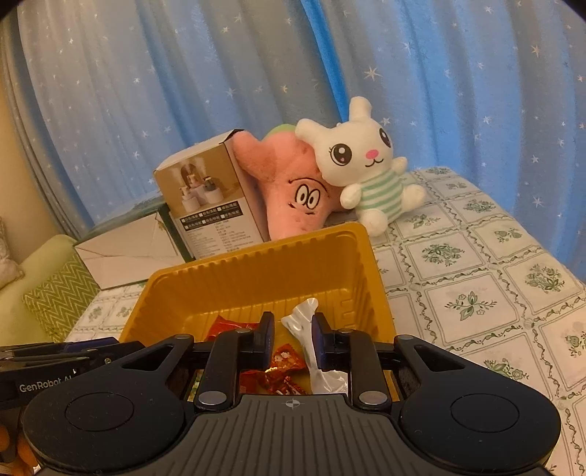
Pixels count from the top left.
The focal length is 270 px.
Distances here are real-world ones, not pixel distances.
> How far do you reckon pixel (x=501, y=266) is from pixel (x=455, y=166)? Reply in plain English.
The straight-line distance between pixel (x=501, y=266) and pixel (x=455, y=166) is 39.0 centimeters.
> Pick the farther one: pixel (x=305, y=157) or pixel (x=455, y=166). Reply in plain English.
Comparing pixel (x=305, y=157) with pixel (x=455, y=166), the object at greater depth is pixel (x=455, y=166).
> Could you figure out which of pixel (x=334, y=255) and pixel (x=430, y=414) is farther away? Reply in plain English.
Out of pixel (x=334, y=255) and pixel (x=430, y=414), the one further from the camera is pixel (x=334, y=255).
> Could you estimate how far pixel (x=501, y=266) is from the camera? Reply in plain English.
Measured from the camera, pixel (x=501, y=266) is 24.3 centimeters away.
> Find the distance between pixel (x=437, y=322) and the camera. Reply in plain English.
Pixel (x=437, y=322) is at a depth of 22.9 centimeters.
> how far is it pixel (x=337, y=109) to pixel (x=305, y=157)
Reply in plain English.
The distance separating pixel (x=337, y=109) and pixel (x=305, y=157) is roughly 20.8 centimeters.
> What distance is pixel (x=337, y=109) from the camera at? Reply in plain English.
The distance between the lens and pixel (x=337, y=109) is 50.0 centimeters.
